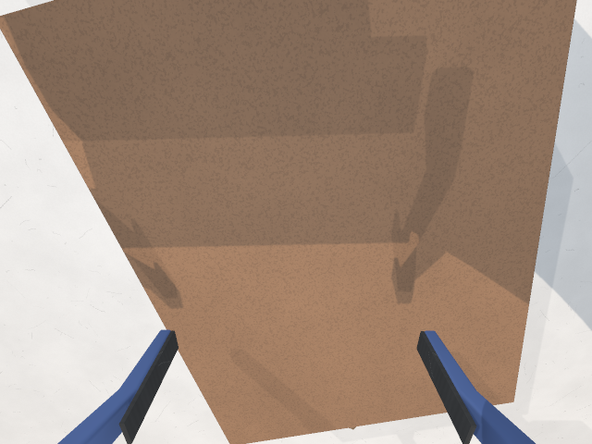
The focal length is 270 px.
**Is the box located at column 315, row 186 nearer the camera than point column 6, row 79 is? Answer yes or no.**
yes

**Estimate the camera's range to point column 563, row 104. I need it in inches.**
Depth: 6.1 in.

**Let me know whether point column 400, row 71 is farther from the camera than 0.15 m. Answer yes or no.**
no

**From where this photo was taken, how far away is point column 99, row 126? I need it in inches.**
About 3.7 in.

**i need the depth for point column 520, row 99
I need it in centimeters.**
9.3 cm from the camera.

